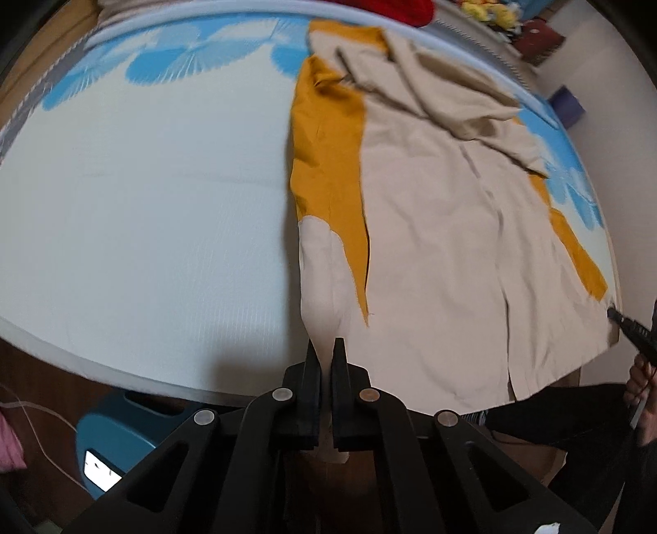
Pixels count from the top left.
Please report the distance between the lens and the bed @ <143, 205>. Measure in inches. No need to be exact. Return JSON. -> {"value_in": 8}
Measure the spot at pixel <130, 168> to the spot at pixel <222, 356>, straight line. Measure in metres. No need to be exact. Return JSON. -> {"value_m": 0.22}
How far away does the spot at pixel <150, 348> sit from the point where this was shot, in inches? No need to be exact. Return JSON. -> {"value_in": 7}
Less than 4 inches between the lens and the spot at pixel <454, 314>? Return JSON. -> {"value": false}
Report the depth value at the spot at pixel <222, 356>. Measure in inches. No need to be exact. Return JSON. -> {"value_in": 7}
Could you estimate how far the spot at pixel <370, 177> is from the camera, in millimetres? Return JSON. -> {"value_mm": 255}
